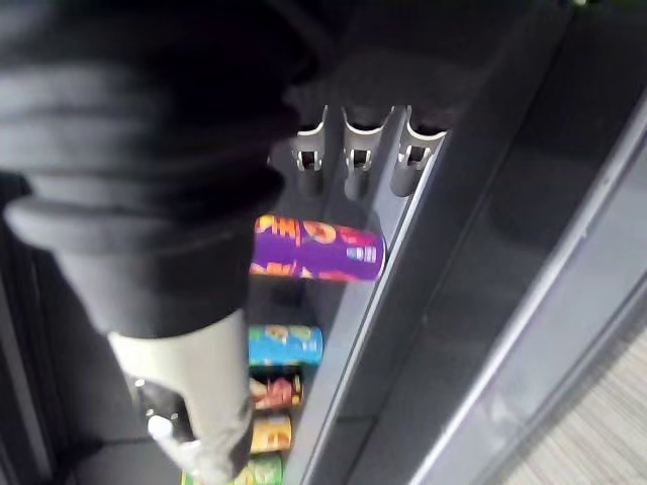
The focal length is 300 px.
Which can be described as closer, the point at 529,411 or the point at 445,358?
the point at 529,411

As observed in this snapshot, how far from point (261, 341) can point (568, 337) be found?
0.499 meters

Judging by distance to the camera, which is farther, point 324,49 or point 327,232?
point 327,232

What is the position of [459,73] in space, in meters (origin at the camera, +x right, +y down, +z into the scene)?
(0.032, -0.041, 0.069)

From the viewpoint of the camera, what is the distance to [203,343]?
0.275 ft

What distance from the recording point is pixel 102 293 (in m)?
0.066

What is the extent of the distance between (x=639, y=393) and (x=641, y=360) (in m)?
0.054

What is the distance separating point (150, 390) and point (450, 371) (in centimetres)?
73.7

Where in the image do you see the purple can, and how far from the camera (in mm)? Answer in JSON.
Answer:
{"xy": [318, 250], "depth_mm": 366}

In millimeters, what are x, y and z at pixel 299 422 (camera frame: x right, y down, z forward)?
(-31, 322, 585)

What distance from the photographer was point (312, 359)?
1.749 feet

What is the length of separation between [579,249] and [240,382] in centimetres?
60.6

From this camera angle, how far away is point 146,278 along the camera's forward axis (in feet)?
0.208

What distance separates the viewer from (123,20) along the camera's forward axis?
0.128 ft

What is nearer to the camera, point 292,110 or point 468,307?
point 292,110

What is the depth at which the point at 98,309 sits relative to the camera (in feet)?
0.228

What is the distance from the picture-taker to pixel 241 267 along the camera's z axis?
77 millimetres

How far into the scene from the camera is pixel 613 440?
49.9cm
